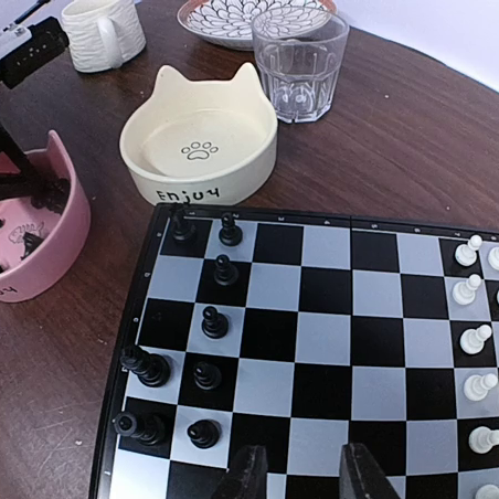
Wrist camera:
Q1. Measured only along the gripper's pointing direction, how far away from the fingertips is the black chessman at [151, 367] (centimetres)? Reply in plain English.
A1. The gripper's remaining advance to be level with the black chessman at [151, 367] is 8.5 cm.

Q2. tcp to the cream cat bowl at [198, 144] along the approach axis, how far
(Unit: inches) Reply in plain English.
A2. The forward offset of the cream cat bowl at [198, 144] from the gripper's fingertips along the tool axis is 10.0 in.

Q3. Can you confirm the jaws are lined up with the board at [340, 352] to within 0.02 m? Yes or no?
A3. no

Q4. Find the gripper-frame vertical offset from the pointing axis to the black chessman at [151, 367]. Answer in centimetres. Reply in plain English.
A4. The TCP, moving up or down in the gripper frame to center on the black chessman at [151, 367], needs to go 3.9 cm down.

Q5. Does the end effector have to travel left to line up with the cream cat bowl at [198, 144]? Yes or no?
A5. yes

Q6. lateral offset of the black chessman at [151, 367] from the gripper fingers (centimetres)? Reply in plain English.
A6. To be in line with the black chessman at [151, 367], the fingertips should slide 8.0 cm left.

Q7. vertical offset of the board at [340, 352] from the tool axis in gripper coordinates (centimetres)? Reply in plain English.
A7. The up/down offset of the board at [340, 352] from the tool axis, in the end effector's frame, is 4.5 cm down.

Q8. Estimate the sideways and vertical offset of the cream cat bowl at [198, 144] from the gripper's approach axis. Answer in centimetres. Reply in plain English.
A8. Aligning the claw with the cream cat bowl at [198, 144] in the gripper's own frame takes 8.8 cm left and 5.8 cm up.

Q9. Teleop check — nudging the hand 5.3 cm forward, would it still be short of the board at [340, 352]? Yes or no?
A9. yes

